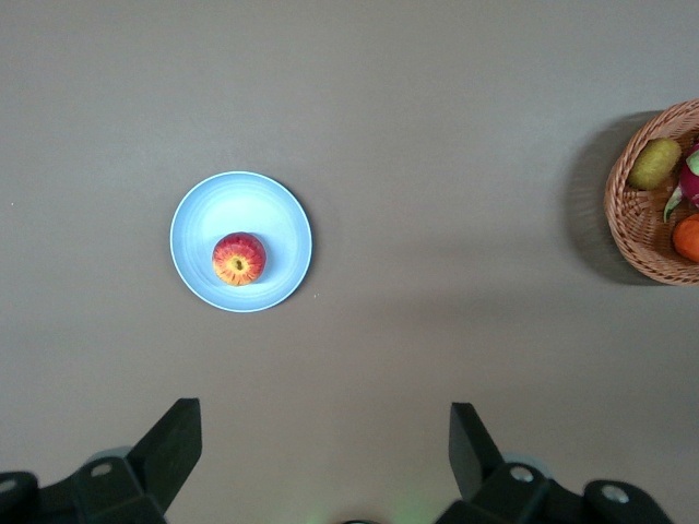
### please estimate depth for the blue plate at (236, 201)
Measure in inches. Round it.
around 24 inches

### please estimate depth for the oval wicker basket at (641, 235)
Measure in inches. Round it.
around 24 inches

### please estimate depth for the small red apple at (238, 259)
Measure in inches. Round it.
around 22 inches

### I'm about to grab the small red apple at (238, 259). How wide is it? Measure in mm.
around 69 millimetres

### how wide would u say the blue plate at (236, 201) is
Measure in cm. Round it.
around 20 centimetres

